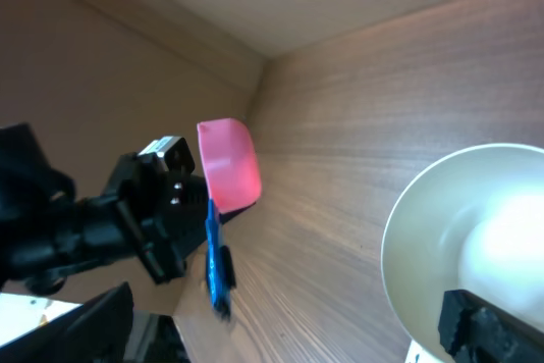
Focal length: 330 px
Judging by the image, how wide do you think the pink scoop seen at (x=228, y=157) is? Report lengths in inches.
About 1.6in.
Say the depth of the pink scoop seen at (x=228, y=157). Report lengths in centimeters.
25.1cm.
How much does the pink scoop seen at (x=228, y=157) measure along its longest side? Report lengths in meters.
Approximately 0.073m.
